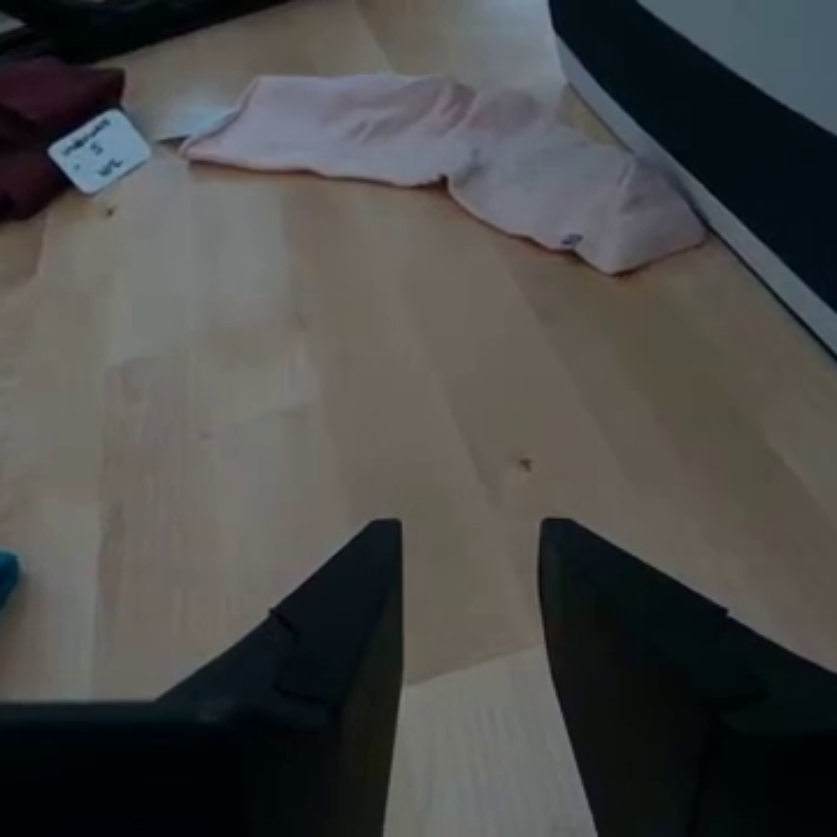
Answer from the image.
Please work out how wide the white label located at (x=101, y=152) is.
About 4.8 centimeters
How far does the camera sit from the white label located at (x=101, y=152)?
About 43.6 centimeters
